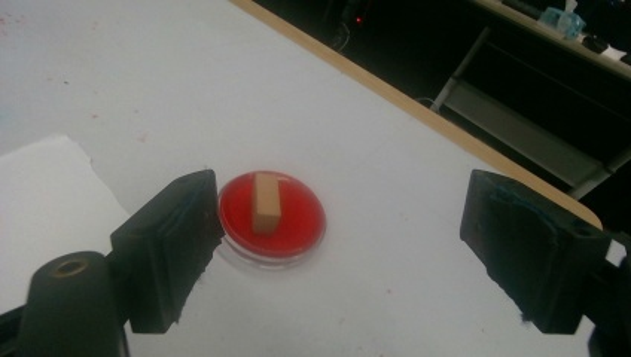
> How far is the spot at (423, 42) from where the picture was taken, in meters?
I'd estimate 1.58 meters.
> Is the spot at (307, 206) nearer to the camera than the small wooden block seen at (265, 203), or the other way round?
The small wooden block seen at (265, 203) is in front.
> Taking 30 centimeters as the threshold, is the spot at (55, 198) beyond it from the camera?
no
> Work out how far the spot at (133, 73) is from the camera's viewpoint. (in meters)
It's roughly 0.32 meters from the lens.
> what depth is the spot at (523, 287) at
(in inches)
Roughly 3 inches.
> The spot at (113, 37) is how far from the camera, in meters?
About 0.35 meters from the camera.
